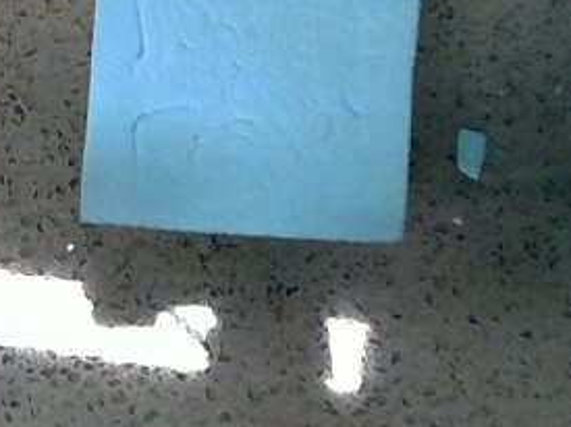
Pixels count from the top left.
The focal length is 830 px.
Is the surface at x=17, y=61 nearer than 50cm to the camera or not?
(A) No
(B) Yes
(B) Yes
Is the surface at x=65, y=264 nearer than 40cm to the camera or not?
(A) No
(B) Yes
(B) Yes
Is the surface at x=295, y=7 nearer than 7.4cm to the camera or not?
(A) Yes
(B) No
(B) No
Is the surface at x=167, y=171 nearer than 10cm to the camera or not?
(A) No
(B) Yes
(A) No
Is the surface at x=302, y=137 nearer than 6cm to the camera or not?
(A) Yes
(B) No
(B) No
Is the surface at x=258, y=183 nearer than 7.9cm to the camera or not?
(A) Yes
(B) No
(B) No
